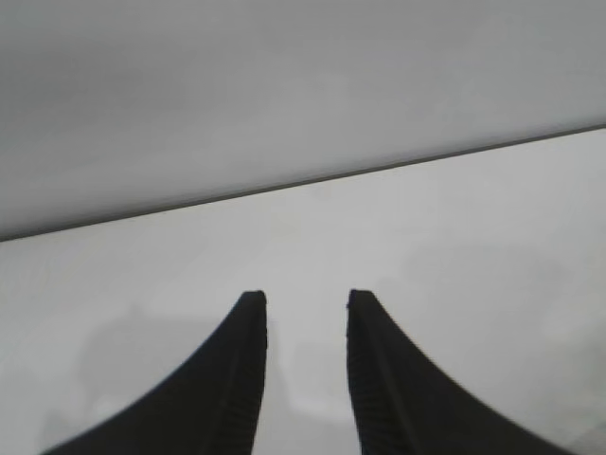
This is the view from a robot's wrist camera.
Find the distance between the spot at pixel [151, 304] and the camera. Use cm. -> about 28.3 centimetres
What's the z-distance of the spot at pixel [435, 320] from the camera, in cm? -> about 29.5 centimetres
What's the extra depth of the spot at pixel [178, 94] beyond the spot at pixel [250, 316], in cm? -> about 12.3 centimetres
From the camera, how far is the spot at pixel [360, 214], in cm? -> about 31.4 centimetres
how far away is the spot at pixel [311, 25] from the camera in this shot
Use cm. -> about 20.6 centimetres
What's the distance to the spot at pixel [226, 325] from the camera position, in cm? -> about 10.0 centimetres
